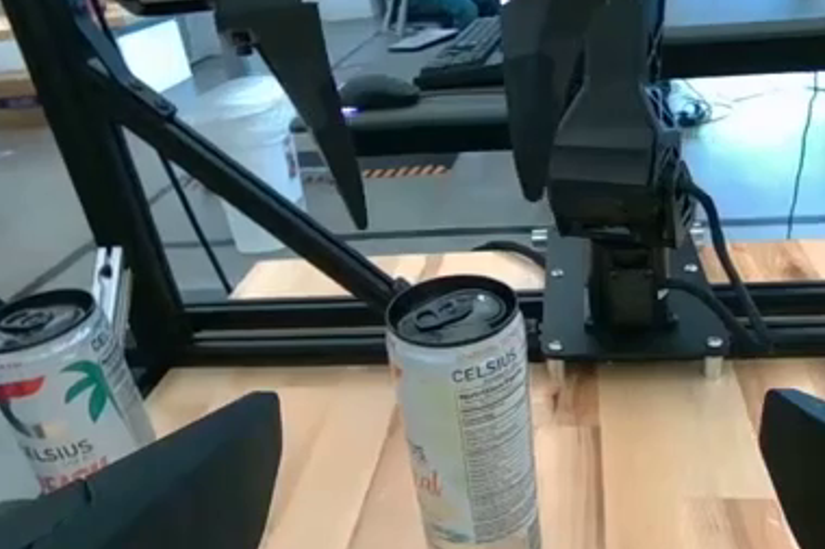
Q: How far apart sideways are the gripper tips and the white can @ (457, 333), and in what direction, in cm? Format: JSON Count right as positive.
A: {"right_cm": -1.4}
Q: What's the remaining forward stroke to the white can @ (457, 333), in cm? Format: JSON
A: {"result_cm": 15.6}
